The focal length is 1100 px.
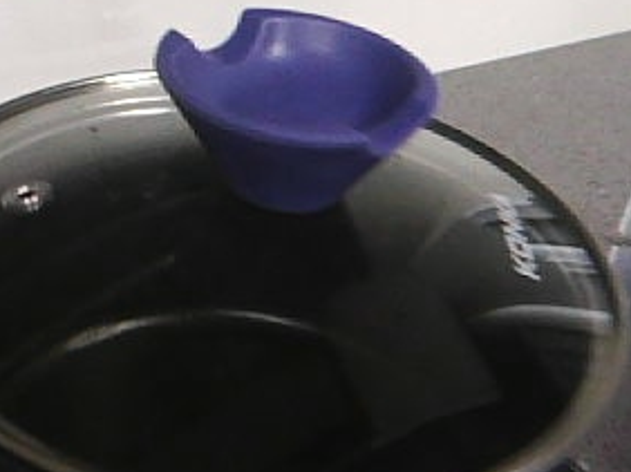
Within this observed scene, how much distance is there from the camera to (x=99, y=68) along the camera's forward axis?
52.3 centimetres

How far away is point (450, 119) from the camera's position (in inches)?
24.86

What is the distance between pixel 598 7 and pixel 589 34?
2.0 centimetres

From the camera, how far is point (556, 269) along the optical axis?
0.271 meters

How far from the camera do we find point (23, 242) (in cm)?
26.8

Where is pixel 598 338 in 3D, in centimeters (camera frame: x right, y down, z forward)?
(6.4, 2.3, 24.7)

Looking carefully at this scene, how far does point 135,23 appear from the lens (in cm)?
52.2

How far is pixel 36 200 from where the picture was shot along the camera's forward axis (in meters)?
0.275

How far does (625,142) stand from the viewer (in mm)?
644

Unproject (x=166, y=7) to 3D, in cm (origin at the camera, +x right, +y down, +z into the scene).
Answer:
(-7.0, -10.7, 52.7)

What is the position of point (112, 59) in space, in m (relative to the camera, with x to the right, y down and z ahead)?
(-0.094, -0.082, 0.524)

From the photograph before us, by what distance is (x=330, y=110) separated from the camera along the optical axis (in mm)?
244

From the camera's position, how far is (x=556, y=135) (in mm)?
636

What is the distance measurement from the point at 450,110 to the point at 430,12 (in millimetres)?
59
